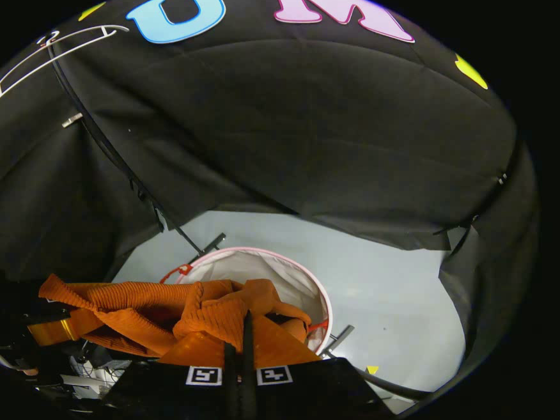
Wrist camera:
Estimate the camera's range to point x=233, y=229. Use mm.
1170
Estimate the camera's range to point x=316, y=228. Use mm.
1056
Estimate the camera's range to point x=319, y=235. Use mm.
1034
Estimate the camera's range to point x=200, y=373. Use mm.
51
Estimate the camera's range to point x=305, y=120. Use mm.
518
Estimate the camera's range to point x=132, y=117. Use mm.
576
